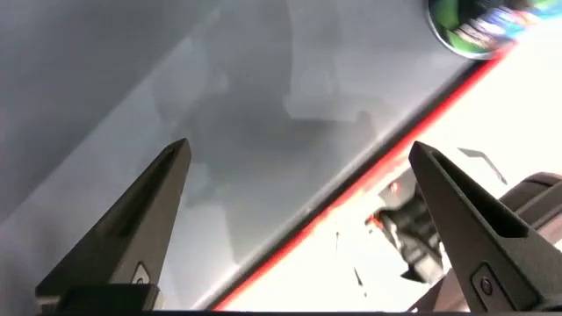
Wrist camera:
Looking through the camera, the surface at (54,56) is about 19.2 centimeters away.
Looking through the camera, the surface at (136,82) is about 18.9 centimeters away.
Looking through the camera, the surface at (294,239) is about 19.0 centimeters away.
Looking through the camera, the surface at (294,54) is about 18.1 centimeters away.
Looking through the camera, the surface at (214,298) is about 19.0 centimeters away.
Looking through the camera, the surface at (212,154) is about 18.7 centimeters away.
